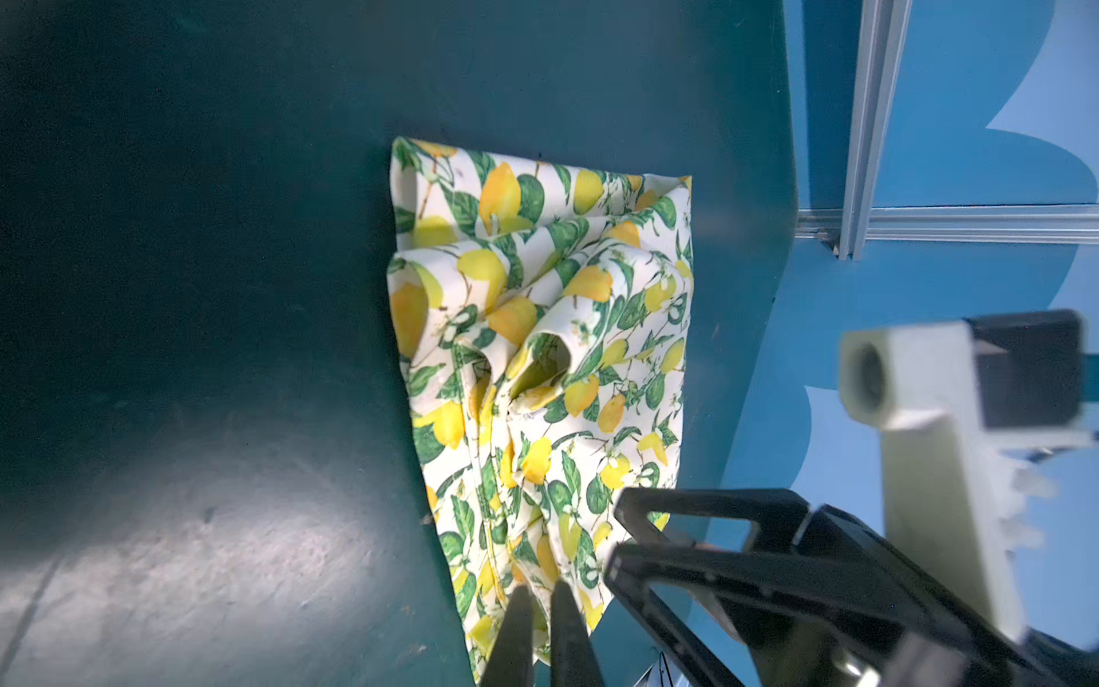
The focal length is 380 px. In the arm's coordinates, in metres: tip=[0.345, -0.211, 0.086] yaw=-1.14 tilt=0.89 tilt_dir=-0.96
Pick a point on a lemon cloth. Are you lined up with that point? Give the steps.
Lemon cloth: at (544, 282)
Going straight down, the gripper lands at: (380, 479)
Gap right in the image ≈ 0.056 m
Gap up in the image ≈ 0.062 m
Image right, in the arm's axes = (cos(yaw), sin(yaw)) = (cos(-1.14), sin(-1.14)) = (0.418, -0.909)
Image up, in the arm's axes = (-sin(yaw), cos(yaw)) = (0.909, 0.418)
Move = gap right × image right + gap up × image up = 0.056 × (0.418, -0.909) + 0.062 × (0.909, 0.418) = (0.080, -0.025) m
Target = tip + move = (0.345, -0.211) + (0.080, -0.025) = (0.425, -0.236) m
Distance to move = √(0.080² + (-0.025)²) = 0.084 m
Lined up (within 0.02 m)? 0.084 ≥ 0.02, so no
